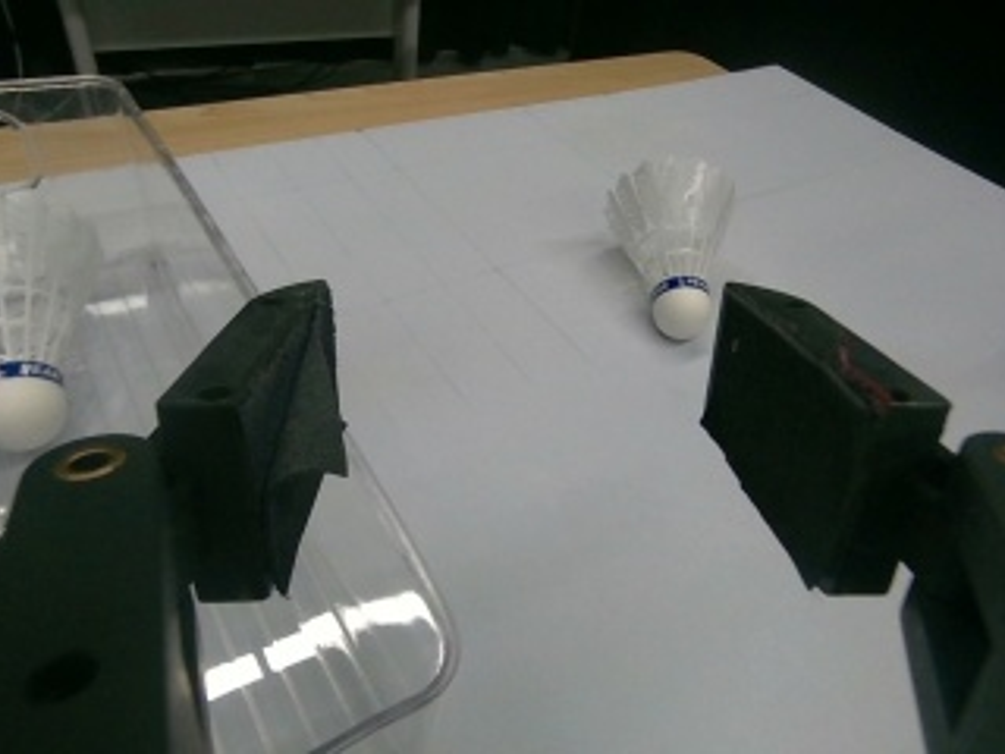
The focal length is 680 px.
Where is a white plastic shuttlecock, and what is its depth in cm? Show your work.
Location: (667, 208)
Endpoints: (652, 305), (677, 157)
Apparent size = sqrt((677 - 652)^2 + (305 - 157)^2) = 150 px
Real size ≈ 7.1 cm
Distance from the camera = focal length * real size / apparent size = 680 * 7.1 / 150 = 32.2 cm
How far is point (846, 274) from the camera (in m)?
0.373
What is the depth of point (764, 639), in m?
0.211
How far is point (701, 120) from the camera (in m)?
0.492
